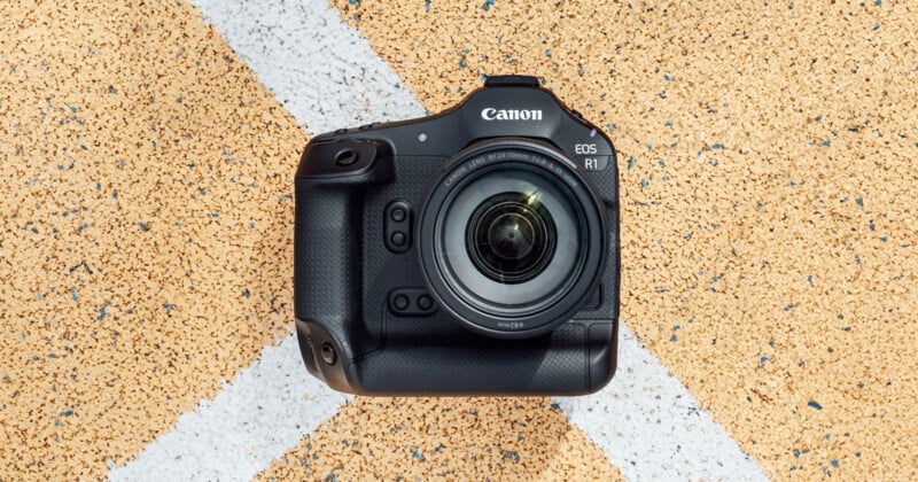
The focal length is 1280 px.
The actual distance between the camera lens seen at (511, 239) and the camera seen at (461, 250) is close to 2 cm.
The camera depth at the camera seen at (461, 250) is 59 cm.
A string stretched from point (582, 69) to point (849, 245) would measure 17 cm.
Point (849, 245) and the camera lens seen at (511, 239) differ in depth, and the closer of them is the camera lens seen at (511, 239).
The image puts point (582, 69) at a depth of 69 cm.
